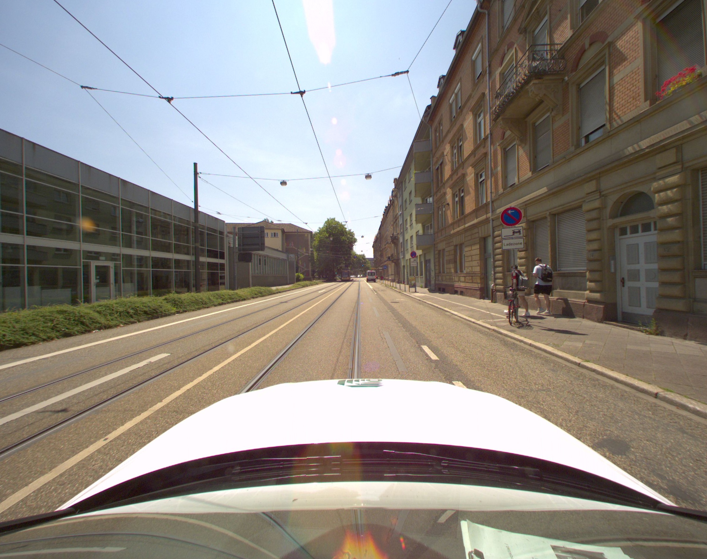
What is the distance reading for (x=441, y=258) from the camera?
2279 centimetres

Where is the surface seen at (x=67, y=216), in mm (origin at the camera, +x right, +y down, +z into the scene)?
(-20511, -4455, 19846)

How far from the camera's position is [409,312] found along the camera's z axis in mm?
11276

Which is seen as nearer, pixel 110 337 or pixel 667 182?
pixel 667 182

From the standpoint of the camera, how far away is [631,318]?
274 inches

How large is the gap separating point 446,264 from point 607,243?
1329cm

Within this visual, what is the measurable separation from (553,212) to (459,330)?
18.1 feet

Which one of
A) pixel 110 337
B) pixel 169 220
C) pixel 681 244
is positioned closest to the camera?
pixel 681 244

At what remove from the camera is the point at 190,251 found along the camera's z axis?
27157 millimetres

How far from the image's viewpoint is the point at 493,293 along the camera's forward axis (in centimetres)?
1329

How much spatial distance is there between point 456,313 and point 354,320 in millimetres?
3985

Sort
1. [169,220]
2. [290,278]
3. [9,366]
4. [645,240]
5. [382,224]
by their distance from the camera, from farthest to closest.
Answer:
1. [382,224]
2. [290,278]
3. [169,220]
4. [645,240]
5. [9,366]

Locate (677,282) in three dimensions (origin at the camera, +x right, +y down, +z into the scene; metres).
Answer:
(6.73, 0.07, 5.65)

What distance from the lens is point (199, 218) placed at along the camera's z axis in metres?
23.3

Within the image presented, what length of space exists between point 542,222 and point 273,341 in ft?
33.6

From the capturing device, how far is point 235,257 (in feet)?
94.3

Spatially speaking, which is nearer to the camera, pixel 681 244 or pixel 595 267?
pixel 681 244

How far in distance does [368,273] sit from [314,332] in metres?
52.1

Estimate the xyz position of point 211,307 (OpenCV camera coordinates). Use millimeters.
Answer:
(-7712, 1465, 15014)

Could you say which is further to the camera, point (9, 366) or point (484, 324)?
point (484, 324)

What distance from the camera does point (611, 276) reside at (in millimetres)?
7354

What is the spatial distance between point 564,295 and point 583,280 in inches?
33.1

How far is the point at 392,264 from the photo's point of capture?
54.8m
